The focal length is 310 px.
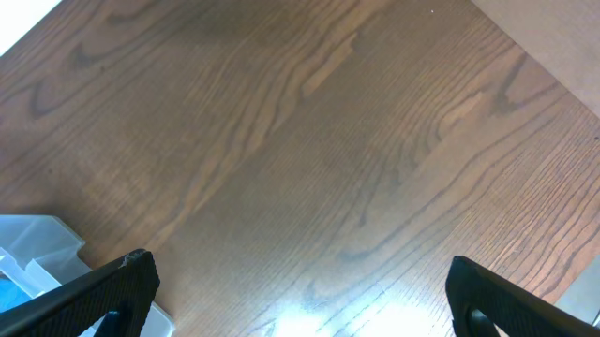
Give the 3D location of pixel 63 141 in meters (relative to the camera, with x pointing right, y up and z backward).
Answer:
(-0.327, 0.036, -0.421)

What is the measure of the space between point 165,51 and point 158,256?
0.287 metres

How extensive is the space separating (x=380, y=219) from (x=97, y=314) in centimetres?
39.0

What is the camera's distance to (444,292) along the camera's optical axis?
0.419 metres

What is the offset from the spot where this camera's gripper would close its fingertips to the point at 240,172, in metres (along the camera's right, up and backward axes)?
(-0.079, 0.027, -0.328)

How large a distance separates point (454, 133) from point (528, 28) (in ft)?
0.645

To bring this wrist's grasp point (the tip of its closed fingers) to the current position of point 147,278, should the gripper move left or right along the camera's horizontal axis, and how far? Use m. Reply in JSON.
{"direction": "left", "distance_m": 0.045}

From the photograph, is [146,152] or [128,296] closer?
[128,296]

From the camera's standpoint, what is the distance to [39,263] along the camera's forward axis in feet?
1.067

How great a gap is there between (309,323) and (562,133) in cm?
45.3

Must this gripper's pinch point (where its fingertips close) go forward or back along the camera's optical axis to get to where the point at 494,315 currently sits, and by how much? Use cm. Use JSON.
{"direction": "back", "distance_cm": 2.2}

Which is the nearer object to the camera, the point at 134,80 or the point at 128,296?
the point at 128,296

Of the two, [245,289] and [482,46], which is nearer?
[245,289]

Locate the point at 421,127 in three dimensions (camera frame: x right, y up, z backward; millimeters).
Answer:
(177, 56, -432)

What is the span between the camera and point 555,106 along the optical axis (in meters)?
0.439

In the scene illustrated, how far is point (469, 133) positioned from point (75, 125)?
0.558 meters

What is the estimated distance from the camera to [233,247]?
0.416 m

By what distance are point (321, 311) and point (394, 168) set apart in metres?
0.222

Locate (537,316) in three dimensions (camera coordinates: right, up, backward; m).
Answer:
(0.048, -0.030, -0.060)

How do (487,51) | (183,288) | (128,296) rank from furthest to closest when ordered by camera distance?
1. (487,51)
2. (183,288)
3. (128,296)

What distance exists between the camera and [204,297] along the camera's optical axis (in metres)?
0.411

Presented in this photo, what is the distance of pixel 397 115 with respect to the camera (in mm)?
433

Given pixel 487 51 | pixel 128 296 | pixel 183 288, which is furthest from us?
pixel 487 51

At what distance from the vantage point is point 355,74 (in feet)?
1.427

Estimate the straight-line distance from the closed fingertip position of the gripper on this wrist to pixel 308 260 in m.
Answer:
0.336

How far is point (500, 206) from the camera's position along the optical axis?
1.405ft

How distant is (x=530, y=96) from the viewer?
17.29 inches
